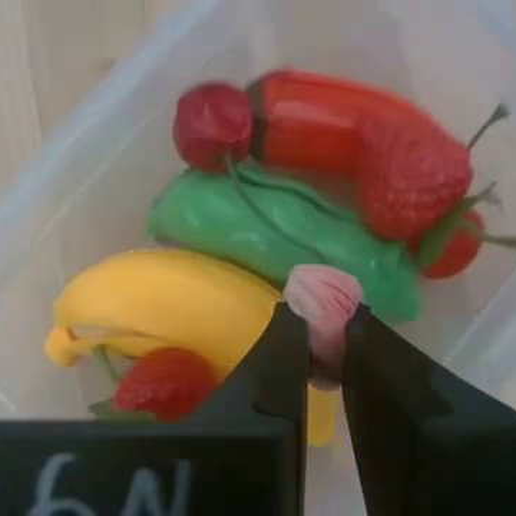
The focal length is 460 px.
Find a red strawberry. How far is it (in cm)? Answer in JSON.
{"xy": [171, 381], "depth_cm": 11.5}
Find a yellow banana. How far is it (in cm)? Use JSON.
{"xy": [161, 298], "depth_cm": 12.6}
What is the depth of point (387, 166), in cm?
12.3
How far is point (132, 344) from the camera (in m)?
0.125
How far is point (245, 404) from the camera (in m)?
0.061
